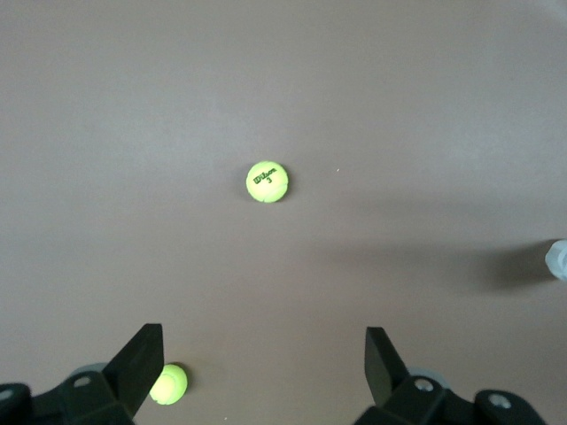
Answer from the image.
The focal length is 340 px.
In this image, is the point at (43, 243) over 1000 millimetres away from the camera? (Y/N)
N
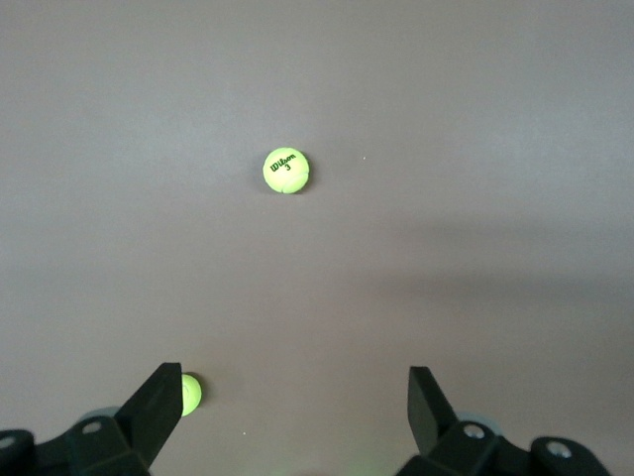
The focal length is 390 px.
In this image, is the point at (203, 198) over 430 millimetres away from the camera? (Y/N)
Y
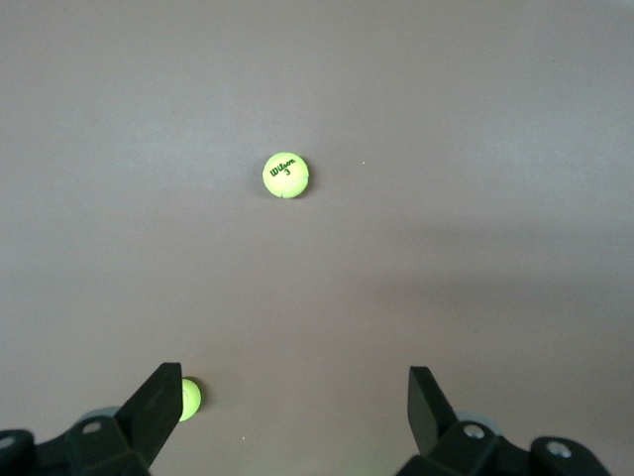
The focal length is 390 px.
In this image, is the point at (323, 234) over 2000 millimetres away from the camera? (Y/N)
N
